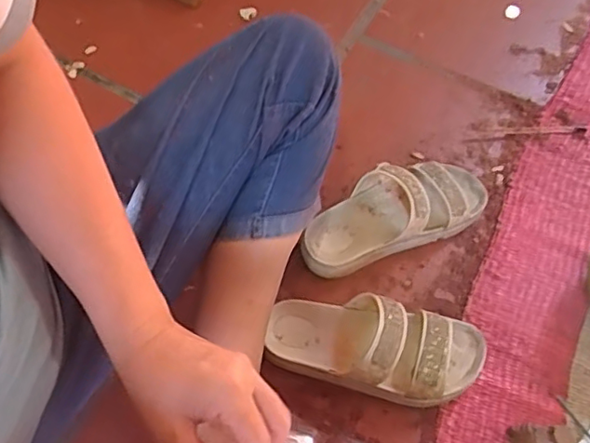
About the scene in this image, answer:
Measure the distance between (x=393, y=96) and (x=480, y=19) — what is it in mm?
207

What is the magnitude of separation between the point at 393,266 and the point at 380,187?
3.78 inches

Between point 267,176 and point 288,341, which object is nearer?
point 267,176

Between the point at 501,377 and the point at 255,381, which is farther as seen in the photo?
the point at 501,377

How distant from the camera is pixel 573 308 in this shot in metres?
0.641

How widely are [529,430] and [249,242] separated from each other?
0.303 metres

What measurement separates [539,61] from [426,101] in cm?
18.2

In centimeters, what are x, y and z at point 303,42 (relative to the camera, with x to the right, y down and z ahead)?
(0.8, -15.9, 51.4)

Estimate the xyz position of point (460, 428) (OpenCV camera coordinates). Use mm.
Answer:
(166, 208, 584)

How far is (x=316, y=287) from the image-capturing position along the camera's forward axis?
0.654 meters

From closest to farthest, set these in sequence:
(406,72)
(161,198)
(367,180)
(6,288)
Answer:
(6,288) < (161,198) < (367,180) < (406,72)

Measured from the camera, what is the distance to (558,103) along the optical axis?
797 millimetres

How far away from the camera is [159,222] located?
0.465m

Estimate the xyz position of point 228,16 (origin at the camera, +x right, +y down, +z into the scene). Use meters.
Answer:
(-0.099, -0.306, 0.865)

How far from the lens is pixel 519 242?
68.6cm

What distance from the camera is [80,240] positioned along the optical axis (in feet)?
1.219

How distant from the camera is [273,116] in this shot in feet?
1.610

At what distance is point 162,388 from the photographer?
14.57 inches

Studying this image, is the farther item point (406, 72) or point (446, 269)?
point (406, 72)

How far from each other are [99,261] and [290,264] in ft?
1.027

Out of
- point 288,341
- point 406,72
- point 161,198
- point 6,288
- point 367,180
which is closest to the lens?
point 6,288

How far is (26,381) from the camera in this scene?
14.02 inches

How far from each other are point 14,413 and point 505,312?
49.7cm
